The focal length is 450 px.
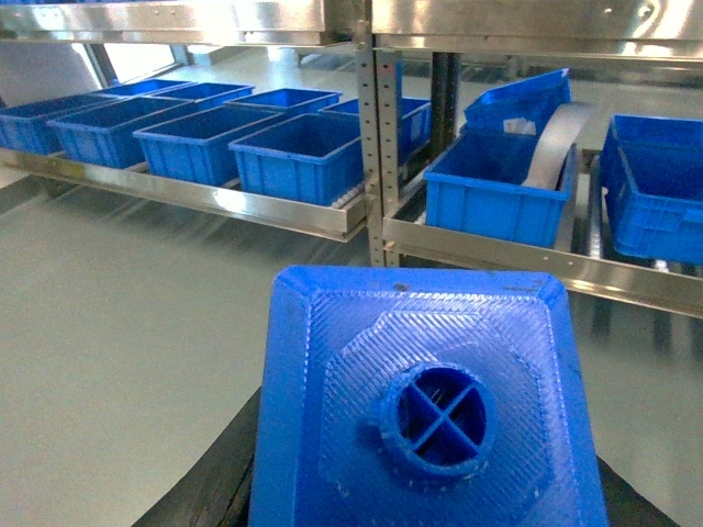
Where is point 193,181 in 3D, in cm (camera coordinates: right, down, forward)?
(-61.1, -34.3, 161.5)

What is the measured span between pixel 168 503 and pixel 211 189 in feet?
5.158

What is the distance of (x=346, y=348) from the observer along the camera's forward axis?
6.8 cm

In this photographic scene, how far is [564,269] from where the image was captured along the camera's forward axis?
3.602ft

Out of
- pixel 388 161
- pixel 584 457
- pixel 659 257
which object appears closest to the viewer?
pixel 584 457

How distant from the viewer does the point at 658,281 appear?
101.5 centimetres

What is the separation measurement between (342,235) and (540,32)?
76.1 cm

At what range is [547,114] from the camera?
145.4 cm

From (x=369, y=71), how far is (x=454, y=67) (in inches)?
26.42

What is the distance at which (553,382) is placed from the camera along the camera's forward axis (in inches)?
2.60

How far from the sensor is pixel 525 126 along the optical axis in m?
1.484

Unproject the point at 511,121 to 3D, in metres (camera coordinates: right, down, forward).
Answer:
(0.513, -0.526, 1.503)

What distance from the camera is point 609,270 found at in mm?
1051

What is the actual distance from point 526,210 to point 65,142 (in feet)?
6.106

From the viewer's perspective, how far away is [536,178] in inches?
57.20

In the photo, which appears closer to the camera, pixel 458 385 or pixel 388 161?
pixel 458 385

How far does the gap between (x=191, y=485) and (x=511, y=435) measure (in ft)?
0.161

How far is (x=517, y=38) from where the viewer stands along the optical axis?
83.2 cm

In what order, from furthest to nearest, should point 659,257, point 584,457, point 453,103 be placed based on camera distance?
point 453,103 → point 659,257 → point 584,457

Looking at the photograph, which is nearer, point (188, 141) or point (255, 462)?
point (255, 462)

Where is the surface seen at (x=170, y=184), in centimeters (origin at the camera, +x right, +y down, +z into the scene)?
(-69.6, -33.1, 161.6)
